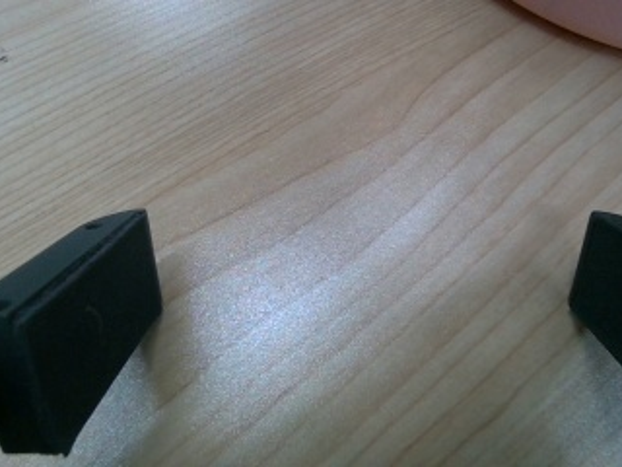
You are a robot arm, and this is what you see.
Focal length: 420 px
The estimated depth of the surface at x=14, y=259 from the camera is 0.107 meters.
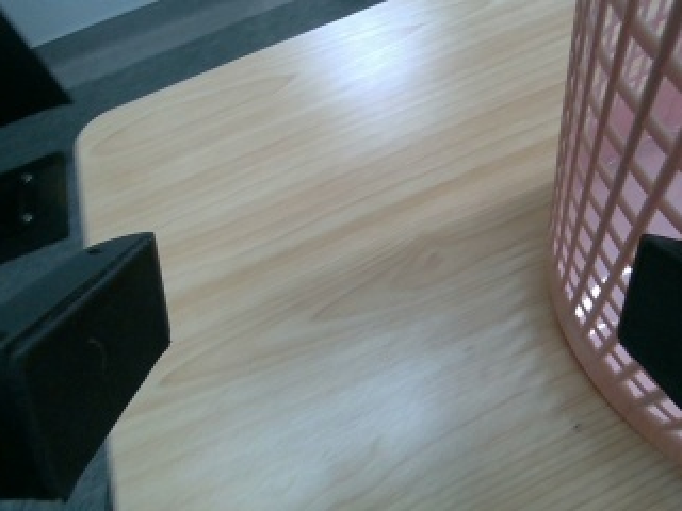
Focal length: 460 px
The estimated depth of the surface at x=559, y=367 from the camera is 0.186 meters.
